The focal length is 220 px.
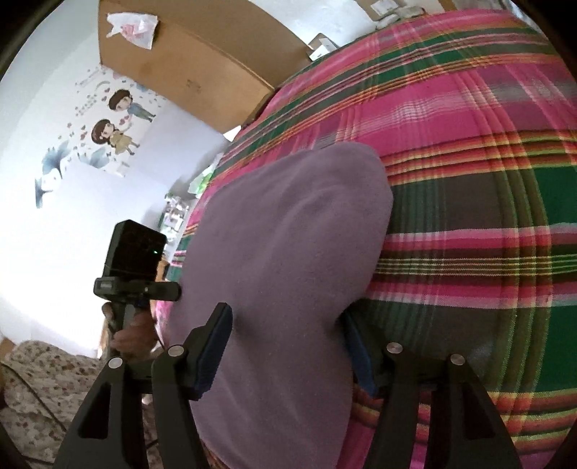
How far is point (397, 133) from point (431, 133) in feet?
0.103

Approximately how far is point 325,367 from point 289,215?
3.50 inches

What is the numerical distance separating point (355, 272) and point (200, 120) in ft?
6.270

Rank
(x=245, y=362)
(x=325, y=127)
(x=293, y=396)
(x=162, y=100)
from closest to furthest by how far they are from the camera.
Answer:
(x=293, y=396) < (x=245, y=362) < (x=325, y=127) < (x=162, y=100)

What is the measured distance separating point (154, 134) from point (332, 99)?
5.476 feet

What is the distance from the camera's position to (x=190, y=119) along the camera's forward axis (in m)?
1.464

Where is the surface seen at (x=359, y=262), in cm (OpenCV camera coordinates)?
(3.6, 0.7, 10.8)

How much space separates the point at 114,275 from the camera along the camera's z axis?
22.7 cm

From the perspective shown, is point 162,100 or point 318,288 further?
point 162,100

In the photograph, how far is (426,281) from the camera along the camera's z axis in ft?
0.312

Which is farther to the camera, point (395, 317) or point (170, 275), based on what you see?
point (170, 275)

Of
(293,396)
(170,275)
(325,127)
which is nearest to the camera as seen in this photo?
(293,396)

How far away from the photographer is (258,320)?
0.121 metres

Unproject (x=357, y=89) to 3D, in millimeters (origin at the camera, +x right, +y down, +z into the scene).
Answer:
(88, -199, 218)

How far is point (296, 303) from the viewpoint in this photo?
0.110 meters

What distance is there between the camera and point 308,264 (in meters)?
0.113

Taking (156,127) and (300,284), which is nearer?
(300,284)

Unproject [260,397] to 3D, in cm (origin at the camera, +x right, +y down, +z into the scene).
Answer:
(-1.5, 8.5, 10.6)

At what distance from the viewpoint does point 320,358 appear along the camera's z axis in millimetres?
99

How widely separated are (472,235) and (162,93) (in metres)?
1.948

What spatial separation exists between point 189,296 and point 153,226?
1.601 m

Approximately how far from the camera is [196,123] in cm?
149.8

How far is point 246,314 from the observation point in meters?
0.128
